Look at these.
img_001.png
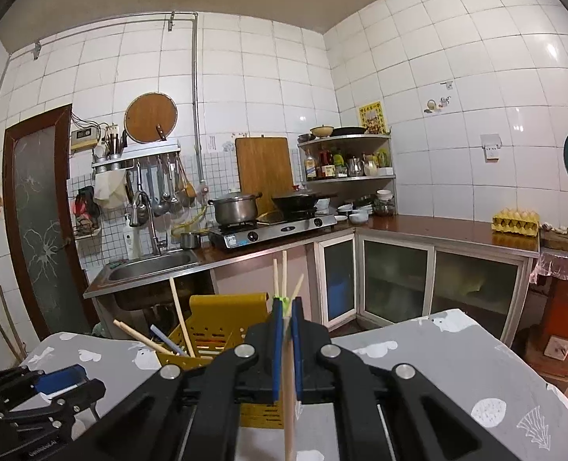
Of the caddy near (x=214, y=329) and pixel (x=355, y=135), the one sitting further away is pixel (x=355, y=135).
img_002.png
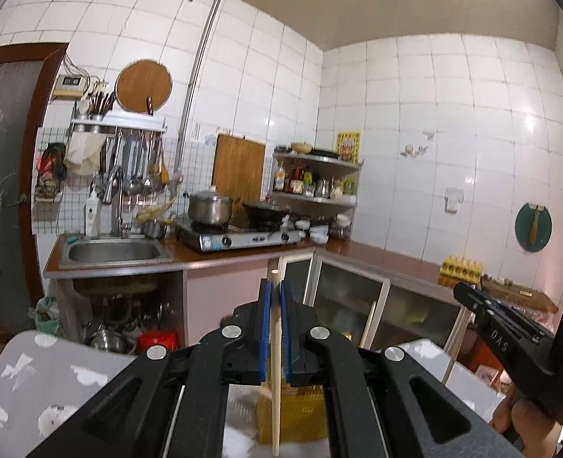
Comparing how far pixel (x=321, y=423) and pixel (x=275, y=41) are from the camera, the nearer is pixel (x=321, y=423).
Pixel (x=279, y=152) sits one hundred ninety-two centimetres from the camera.
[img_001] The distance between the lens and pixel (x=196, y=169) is one hundred fifty-two centimetres.
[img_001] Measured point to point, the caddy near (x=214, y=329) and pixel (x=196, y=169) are one hundred forty-two centimetres apart.
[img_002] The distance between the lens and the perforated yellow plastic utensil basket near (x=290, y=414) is twenty-four centimetres.
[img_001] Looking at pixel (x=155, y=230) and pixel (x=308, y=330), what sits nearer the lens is pixel (x=308, y=330).
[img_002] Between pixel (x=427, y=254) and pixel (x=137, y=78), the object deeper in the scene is pixel (x=427, y=254).
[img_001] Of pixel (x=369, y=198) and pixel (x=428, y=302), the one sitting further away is pixel (x=369, y=198).
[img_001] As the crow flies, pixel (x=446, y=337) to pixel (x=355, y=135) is one hundred sixty-three centimetres.
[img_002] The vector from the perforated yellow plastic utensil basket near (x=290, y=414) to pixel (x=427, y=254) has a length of one hundred seventy-three centimetres.
